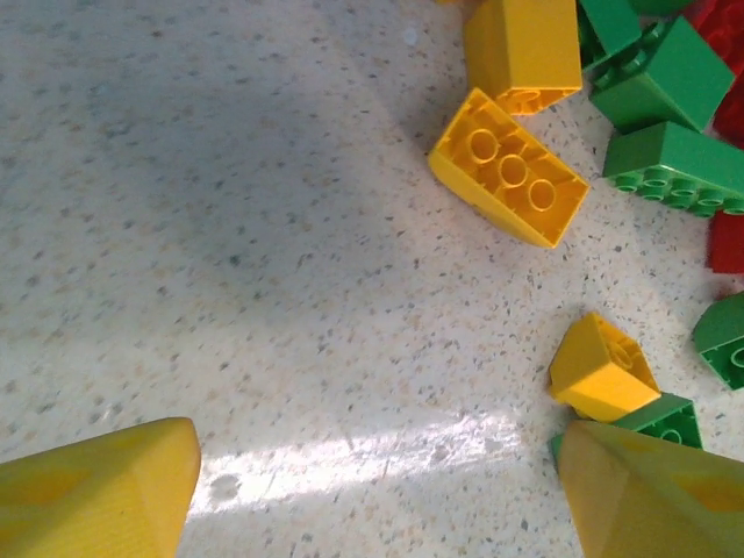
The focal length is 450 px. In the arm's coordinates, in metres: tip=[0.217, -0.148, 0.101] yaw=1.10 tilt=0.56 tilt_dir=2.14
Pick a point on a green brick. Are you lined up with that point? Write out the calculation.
Green brick: at (665, 419)
Going straight down, the gripper lands at: (310, 365)
Gap right in the image ≈ 0.159 m
Gap up in the image ≈ -0.029 m
Image right, in the arm's axes = (cos(yaw), sin(yaw)) = (cos(1.10), sin(1.10)) = (0.454, 0.891)
Image up, in the arm's axes = (-sin(yaw), cos(yaw)) = (-0.891, 0.454)
Move = gap right × image right + gap up × image up = 0.159 × (0.454, 0.891) + (-0.029) × (-0.891, 0.454) = (0.098, 0.129) m
Target = tip + move = (0.217, -0.148) + (0.098, 0.129) = (0.315, -0.019) m
Length of the move = √(0.098² + 0.129²) = 0.162 m
Lined up (within 0.02 m)? 0.162 ≥ 0.02, so no
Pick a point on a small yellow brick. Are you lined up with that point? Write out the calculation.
Small yellow brick: at (601, 370)
Going straight down, the gripper lands at: (310, 365)
Gap right in the image ≈ 0.115 m
Gap up in the image ≈ -0.002 m
Image right, in the arm's axes = (cos(yaw), sin(yaw)) = (cos(1.10), sin(1.10)) = (0.454, 0.891)
Image up, in the arm's axes = (-sin(yaw), cos(yaw)) = (-0.891, 0.454)
Move = gap right × image right + gap up × image up = 0.115 × (0.454, 0.891) + (-0.002) × (-0.891, 0.454) = (0.054, 0.102) m
Target = tip + move = (0.217, -0.148) + (0.054, 0.102) = (0.271, -0.046) m
Length of the move = √(0.054² + 0.102²) = 0.115 m
Lined up (within 0.02 m)? 0.115 ≥ 0.02, so no
